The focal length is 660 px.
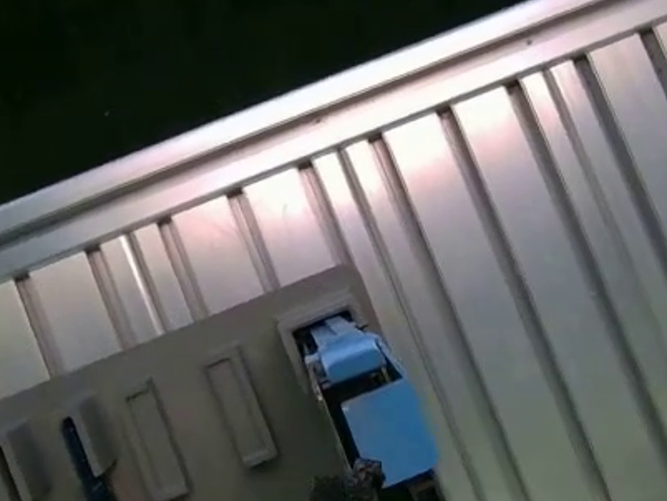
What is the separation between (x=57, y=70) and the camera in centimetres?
112.2

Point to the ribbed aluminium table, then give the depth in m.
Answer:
[601, 241], 0.354 m

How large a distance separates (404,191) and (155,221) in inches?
5.18

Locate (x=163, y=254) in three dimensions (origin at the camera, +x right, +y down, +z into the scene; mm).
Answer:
(-88, 2, 338)

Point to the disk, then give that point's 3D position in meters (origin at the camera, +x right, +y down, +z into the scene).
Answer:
(372, 412), at (0.011, 0.046, 0.188)

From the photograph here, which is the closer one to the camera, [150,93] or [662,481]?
[662,481]

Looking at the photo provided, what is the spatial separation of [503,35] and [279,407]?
0.227 meters

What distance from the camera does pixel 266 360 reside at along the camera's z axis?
1.085 feet

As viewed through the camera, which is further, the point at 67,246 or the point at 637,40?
the point at 637,40

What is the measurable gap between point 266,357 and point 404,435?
0.153 m

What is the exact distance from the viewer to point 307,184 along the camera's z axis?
348mm

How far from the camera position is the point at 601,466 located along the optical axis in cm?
35.0

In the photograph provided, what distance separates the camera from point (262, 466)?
328 mm

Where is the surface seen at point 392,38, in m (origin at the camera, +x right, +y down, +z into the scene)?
(0.104, -0.378, 1.169)

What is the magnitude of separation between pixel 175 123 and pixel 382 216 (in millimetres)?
869

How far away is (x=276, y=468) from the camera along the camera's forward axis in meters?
0.328

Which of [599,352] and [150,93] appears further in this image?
[150,93]

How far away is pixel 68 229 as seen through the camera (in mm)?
335

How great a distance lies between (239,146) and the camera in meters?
0.342
